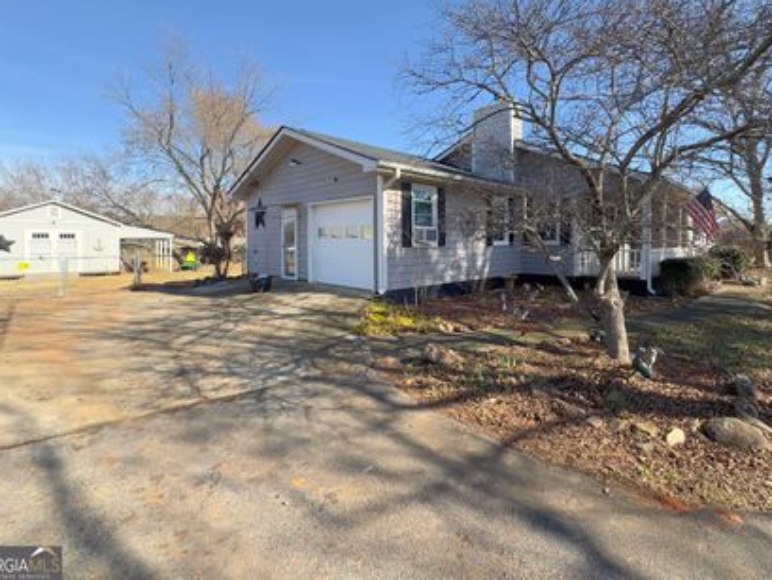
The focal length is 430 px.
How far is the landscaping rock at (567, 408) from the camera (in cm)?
403.9
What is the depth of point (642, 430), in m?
3.656
